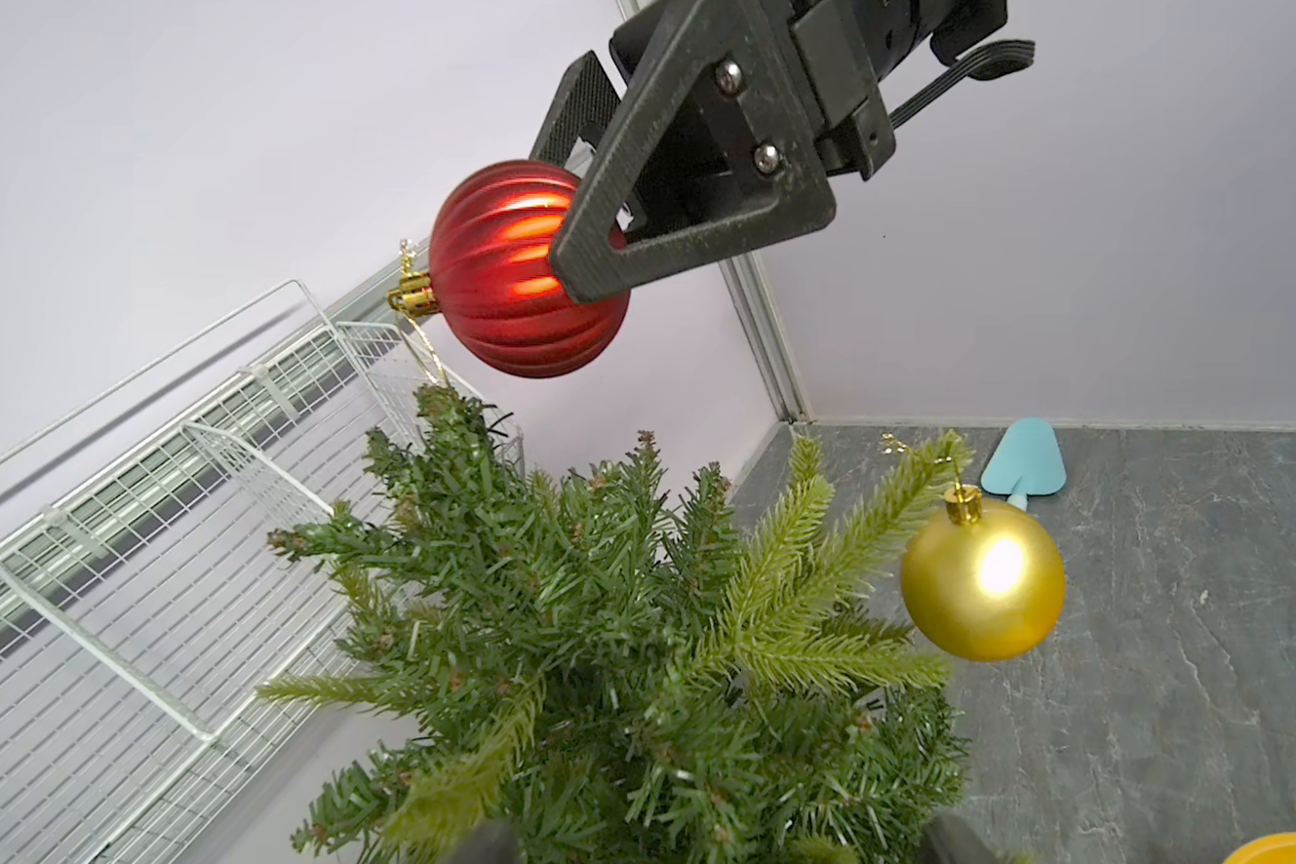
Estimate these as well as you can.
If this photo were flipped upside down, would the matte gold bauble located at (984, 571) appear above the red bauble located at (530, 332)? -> yes
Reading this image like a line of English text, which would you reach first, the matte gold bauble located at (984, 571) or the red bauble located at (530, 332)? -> the red bauble
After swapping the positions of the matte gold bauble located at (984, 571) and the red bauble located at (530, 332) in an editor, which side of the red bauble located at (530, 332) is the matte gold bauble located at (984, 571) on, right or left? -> left
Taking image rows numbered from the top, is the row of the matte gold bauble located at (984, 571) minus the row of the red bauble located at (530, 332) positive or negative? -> positive
